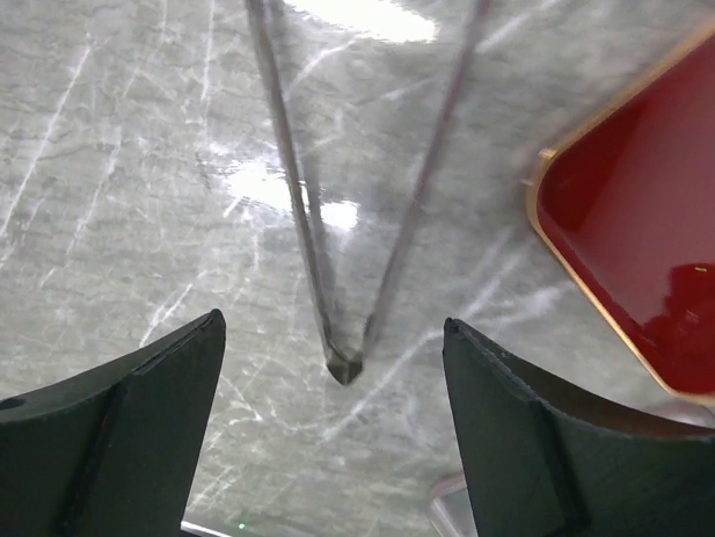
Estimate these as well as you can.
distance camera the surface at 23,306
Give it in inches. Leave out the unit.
11.2
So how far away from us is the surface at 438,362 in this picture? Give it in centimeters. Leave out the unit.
26.9
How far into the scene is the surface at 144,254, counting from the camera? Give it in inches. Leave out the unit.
10.3
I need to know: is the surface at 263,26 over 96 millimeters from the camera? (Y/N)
Y
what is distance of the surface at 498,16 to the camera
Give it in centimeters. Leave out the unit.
19.6
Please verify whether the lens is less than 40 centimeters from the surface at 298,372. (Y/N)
Y
